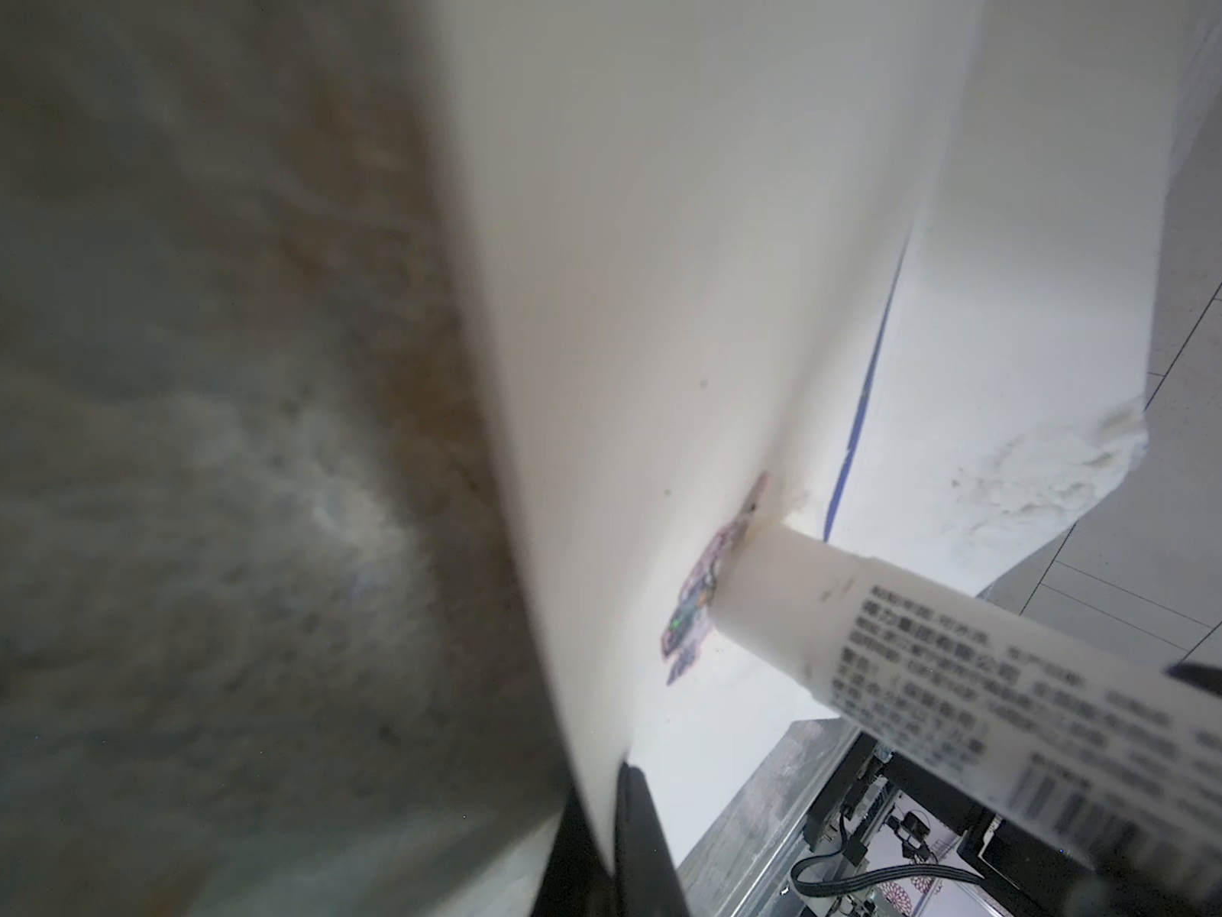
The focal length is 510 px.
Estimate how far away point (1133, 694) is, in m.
0.063
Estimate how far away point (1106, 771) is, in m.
0.060
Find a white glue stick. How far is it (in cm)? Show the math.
Location: (1127, 766)
Endpoints: (1008, 817), (1078, 641)
Span in the image = √((1078 − 1008)² + (817 − 641)²) = 189 px
True span ≈ 2.4 cm
Depth = focal length × true span / span in the image = 510 × 2.4 / 189 = 6.5 cm
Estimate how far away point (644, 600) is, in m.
0.078
